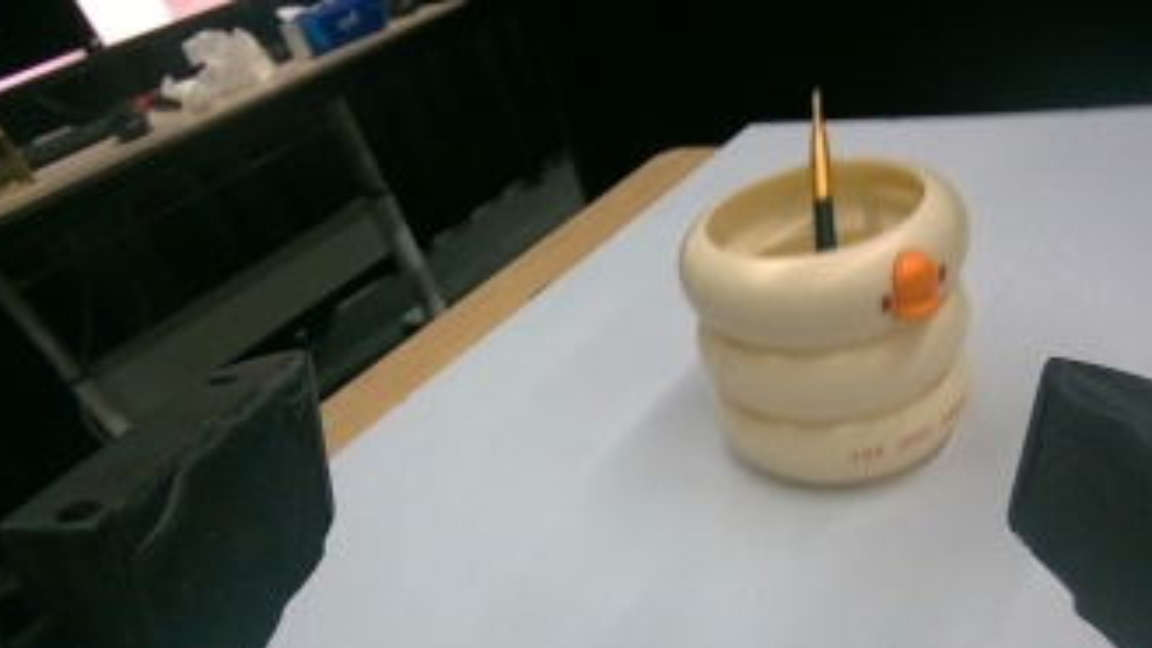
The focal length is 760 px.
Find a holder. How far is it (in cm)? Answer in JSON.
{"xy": [828, 345], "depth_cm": 25.8}
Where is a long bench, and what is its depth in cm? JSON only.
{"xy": [99, 169], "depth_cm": 100.8}
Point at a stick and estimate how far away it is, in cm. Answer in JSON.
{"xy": [821, 169], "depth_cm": 29.8}
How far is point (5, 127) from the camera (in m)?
1.274
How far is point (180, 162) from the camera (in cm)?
105.9
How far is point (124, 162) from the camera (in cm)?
101.1
